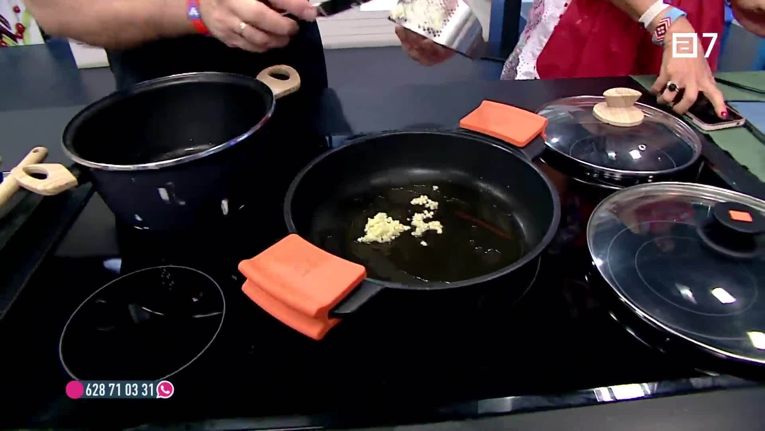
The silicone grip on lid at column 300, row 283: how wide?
9 cm, roughly.
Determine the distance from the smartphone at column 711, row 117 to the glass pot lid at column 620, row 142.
Best guess: 15 cm.
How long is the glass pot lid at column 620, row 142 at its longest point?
Best guess, 21 cm.
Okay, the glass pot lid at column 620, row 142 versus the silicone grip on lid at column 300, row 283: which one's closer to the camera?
Should be the silicone grip on lid.
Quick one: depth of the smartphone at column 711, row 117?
About 84 cm from the camera.
